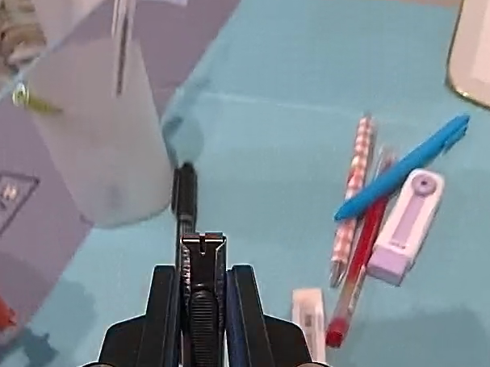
Turning the image 90 degrees counterclockwise, in which half would the frosted cup land, top or bottom? bottom
Before grasping, the arm should get the frosted cup into the image centre. Should the camera yaw right or left? left
